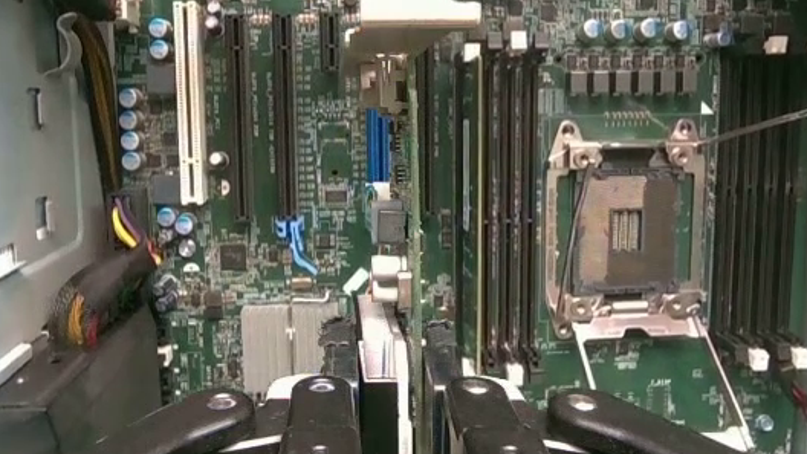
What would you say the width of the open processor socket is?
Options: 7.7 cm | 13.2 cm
7.7 cm

